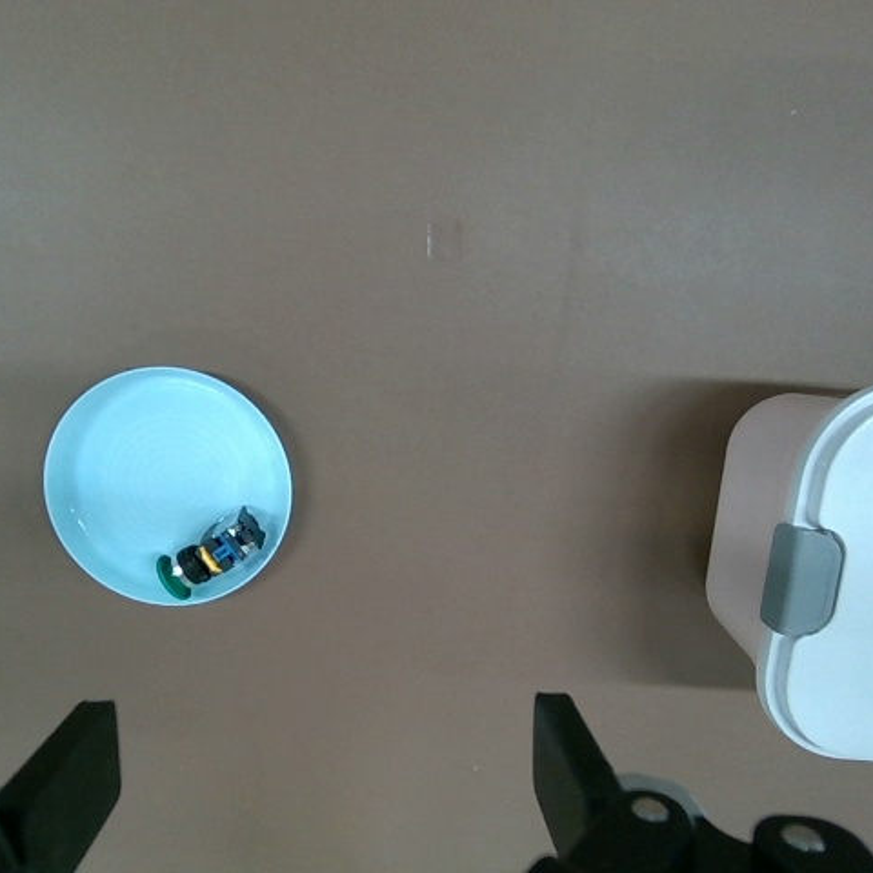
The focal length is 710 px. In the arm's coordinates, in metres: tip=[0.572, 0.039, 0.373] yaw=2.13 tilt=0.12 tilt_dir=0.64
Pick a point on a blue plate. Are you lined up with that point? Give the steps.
Blue plate: pixel (160, 450)
Spot straight below the gripper: (356, 423)
Error right in the image: about -0.149 m
Error up in the image: about -0.018 m
Image right, in the arm's axes = (cos(yaw), sin(yaw)) = (cos(2.13), sin(2.13)) = (-0.531, 0.848)
Image up, in the arm's axes = (-sin(yaw), cos(yaw)) = (-0.848, -0.531)
Move = error right * image right + error up * image up = -0.149 * (-0.531, 0.848) + (-0.018) * (-0.848, -0.531) = (0.094, -0.117) m
Target = tip + move = (0.572, 0.039) + (0.094, -0.117) = (0.666, -0.078) m
Length of the move = sqrt(0.094^2 + (-0.117)^2) = 0.150 m
Lined up (within 0.02 m)? 0.150 >= 0.02, so no
